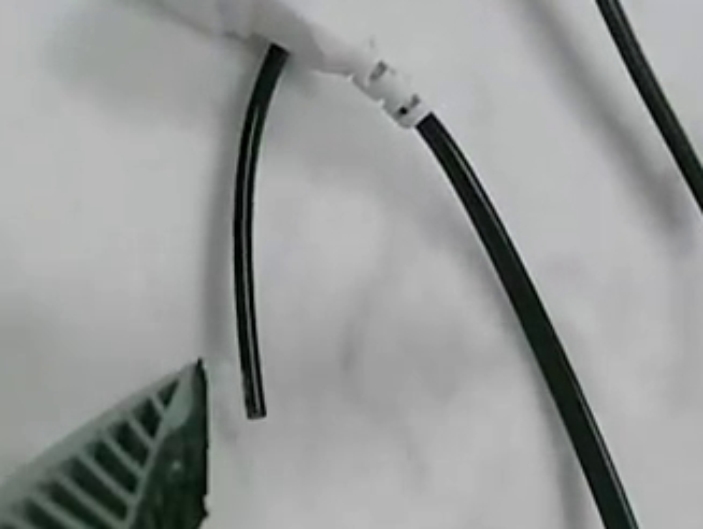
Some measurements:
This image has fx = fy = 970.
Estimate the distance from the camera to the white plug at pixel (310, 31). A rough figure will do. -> 156 millimetres
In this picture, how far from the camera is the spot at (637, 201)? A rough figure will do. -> 184 millimetres
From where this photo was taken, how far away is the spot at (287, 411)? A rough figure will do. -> 171 millimetres
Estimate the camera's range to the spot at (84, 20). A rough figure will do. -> 182 millimetres
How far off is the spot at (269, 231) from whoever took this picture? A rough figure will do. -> 177 millimetres
